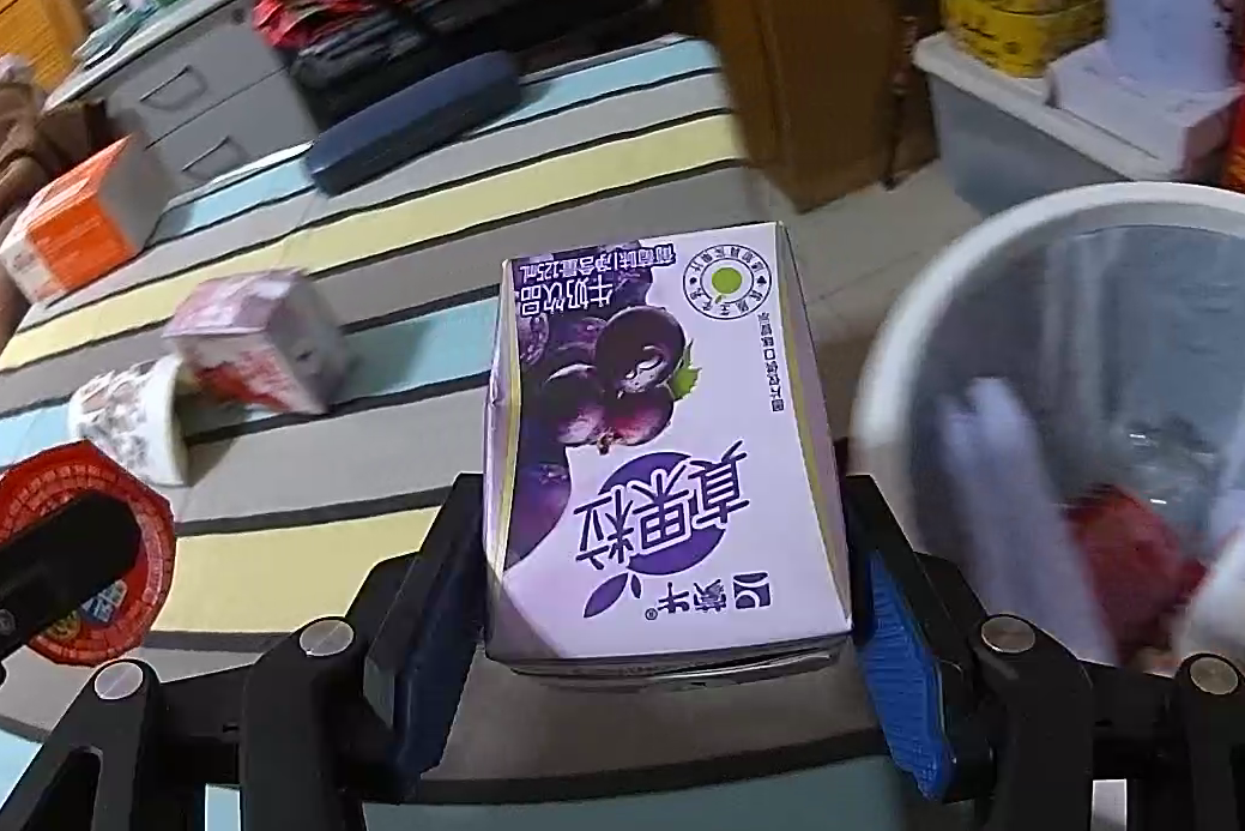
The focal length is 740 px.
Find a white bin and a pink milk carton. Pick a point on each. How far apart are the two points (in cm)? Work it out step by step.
White bin: pixel (1209, 308), depth: about 25.0 cm
Pink milk carton: pixel (663, 487), depth: about 9.9 cm
Gap across the image: about 23.6 cm
Depth gap = 25.0 - 9.9 = 15.1 cm
Total distance = sqrt(gap across the image^2 + depth gap^2) = sqrt(23.6^2 + 15.1^2) = 28.0 cm
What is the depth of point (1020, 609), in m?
0.169
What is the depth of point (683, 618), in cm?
8.8
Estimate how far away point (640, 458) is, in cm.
10.2
